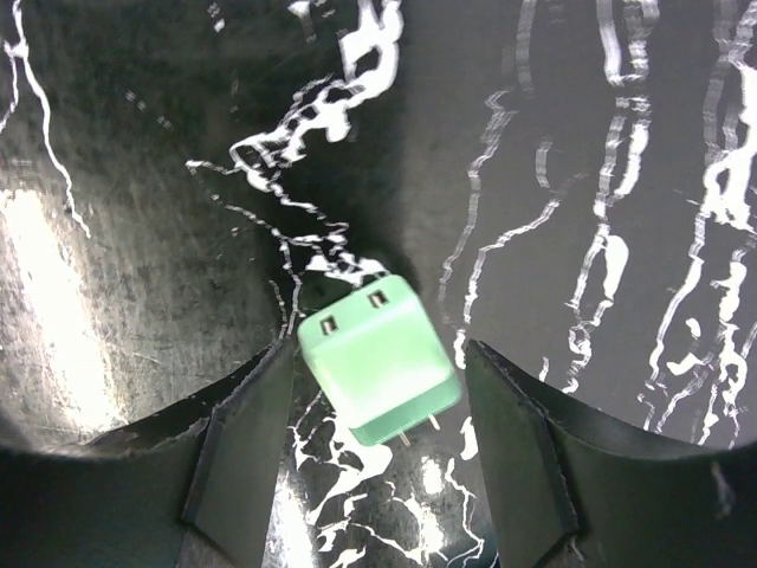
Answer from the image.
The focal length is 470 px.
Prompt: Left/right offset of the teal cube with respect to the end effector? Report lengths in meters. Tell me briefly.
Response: Probably 0.001 meters to the left.

